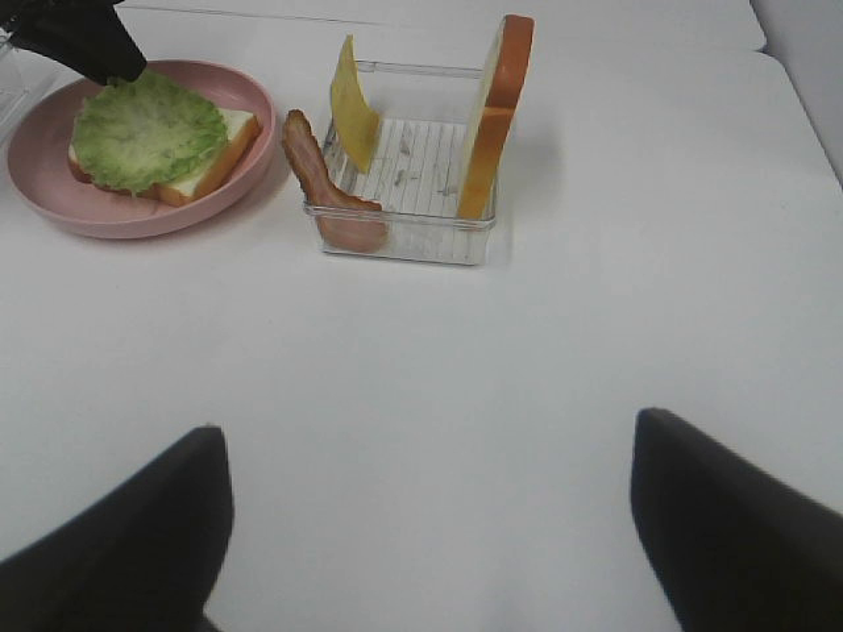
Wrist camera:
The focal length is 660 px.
Suppose someone rolled the bread slice seen at (505, 71) directly at the bacon strip seen at (358, 236). Would it head toward the right or left of the photo?
=> Left.
If the bread slice seen at (505, 71) and the bacon strip seen at (358, 236) traded places, would the bacon strip seen at (358, 236) end up to the left or right of the bread slice seen at (505, 71)?
=> Right.
After turning the picture upside down, would the bacon strip seen at (358, 236) end up nearer the bottom edge than the bread slice seen at (505, 71)?
=> No.
Zoomed in at the top of this image and scrolling down, which of the bacon strip seen at (358, 236) or the bread slice seen at (505, 71) comes into view first?
=> The bread slice.
